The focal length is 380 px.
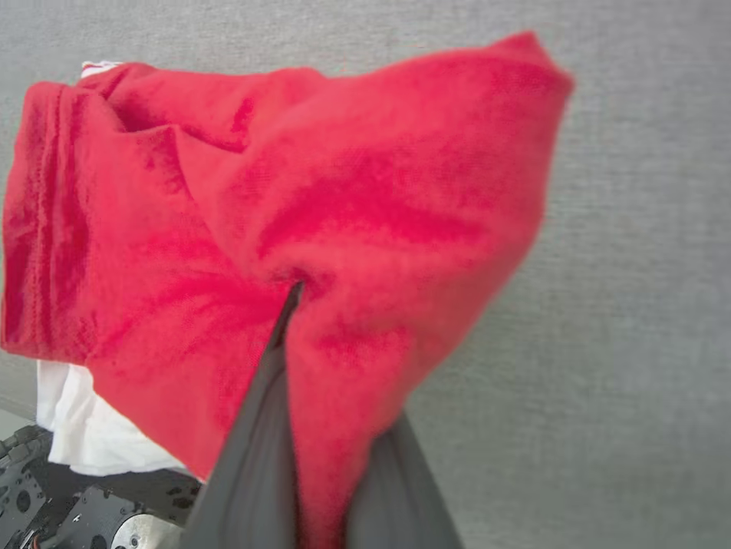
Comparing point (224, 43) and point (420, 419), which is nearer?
point (420, 419)

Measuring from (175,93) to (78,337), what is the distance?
0.390 feet

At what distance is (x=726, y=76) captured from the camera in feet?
0.48

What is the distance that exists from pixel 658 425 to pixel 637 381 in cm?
1.6

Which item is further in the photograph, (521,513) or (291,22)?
(291,22)

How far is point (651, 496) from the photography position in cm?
13.8

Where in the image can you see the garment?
(258, 220)

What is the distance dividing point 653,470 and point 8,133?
373 mm

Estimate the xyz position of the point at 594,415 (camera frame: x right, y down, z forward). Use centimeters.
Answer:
(8.2, 5.1, 14.4)

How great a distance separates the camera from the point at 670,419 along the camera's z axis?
0.14m

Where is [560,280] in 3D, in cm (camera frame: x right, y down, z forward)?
(7.2, 0.2, 14.8)

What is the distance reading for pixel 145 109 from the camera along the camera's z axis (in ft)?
0.48

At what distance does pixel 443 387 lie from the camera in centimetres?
15.4

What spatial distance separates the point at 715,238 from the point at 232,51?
22.0cm

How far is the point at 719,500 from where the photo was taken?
134 millimetres

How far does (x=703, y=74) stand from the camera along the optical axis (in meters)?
0.15

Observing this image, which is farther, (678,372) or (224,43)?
(224,43)

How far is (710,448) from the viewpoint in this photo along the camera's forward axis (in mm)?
136
